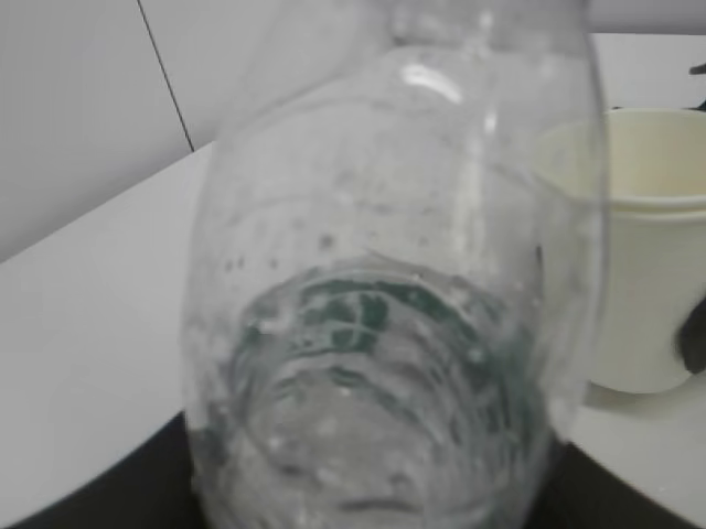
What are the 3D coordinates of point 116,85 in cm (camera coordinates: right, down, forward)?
(-18.9, -12.9, 43.7)

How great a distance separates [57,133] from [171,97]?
0.106 m

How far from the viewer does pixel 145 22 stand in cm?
44.5

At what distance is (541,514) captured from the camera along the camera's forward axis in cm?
7.5

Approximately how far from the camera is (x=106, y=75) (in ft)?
1.409

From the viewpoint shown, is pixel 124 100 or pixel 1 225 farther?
pixel 124 100

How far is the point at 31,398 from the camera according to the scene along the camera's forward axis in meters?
0.263

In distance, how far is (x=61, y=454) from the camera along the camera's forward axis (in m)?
0.231

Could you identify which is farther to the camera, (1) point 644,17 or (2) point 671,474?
(1) point 644,17

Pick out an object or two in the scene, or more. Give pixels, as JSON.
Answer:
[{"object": "bottle", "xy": [396, 276]}, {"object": "cup", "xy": [646, 241]}]

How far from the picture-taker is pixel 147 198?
43.0cm

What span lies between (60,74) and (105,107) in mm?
41

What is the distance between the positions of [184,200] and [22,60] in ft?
0.465

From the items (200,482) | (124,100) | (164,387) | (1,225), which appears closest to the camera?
(200,482)

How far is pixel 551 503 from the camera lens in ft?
0.237

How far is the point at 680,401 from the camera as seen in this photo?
209 millimetres

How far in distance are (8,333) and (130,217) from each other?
124 mm

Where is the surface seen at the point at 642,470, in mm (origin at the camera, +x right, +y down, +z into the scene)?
(99, 77, 188)
